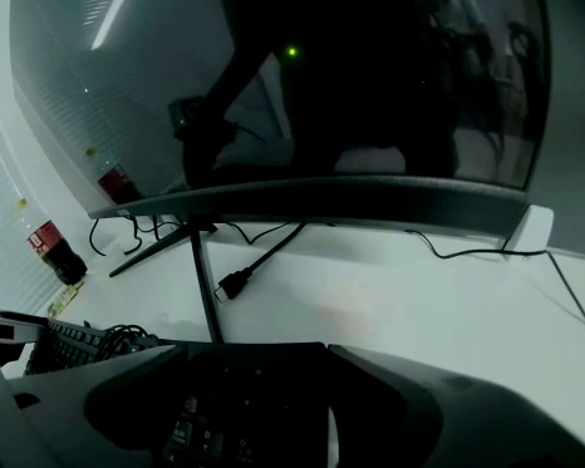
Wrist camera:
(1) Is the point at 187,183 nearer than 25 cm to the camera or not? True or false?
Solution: true
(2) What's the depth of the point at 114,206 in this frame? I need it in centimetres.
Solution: 18.2 cm
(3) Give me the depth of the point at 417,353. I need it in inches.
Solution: 4.3 in
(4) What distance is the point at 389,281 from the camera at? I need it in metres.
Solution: 0.163 m
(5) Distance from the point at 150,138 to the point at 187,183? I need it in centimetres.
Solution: 3.7 cm
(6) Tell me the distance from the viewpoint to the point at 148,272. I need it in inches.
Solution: 9.7 in
